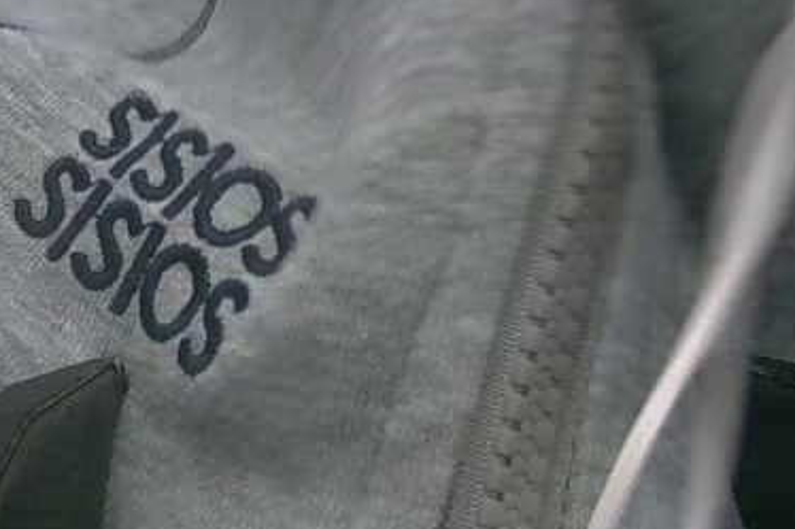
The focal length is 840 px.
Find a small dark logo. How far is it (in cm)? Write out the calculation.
Location: (154, 173)
Opposite edges: (105, 292), (227, 145)
Size in the image = √((227 - 105)² + (292 - 145)²) = 191 px
Real size ≈ 2.4 cm
Distance from the camera = focal length · real size / size in the image = 840 · 2.4 / 191 = 10.6 cm
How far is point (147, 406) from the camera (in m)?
0.098
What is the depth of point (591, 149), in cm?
8.3
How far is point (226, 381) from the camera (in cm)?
9.5
